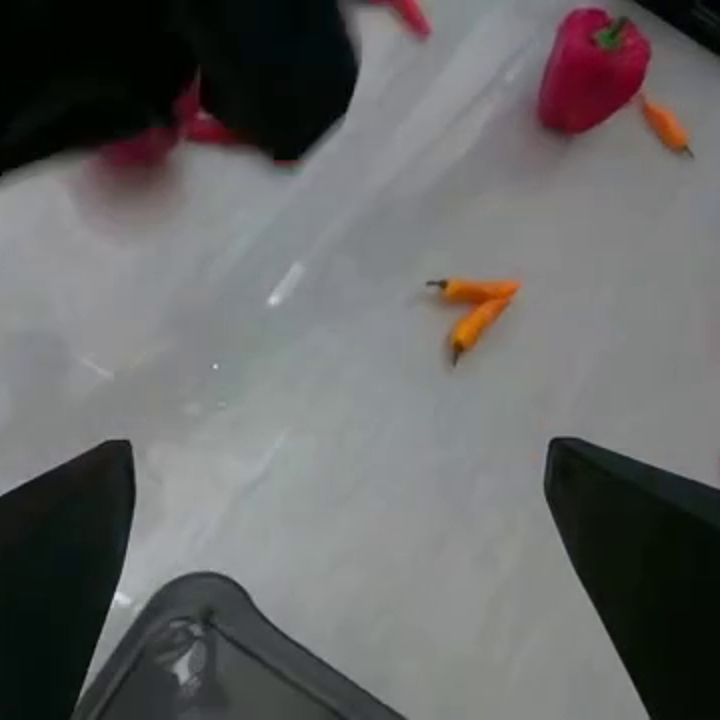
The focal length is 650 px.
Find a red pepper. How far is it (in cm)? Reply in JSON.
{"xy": [601, 57], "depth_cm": 43.7}
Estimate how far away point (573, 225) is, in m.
0.459
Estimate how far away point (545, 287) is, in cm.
43.0
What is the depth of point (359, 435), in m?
0.357
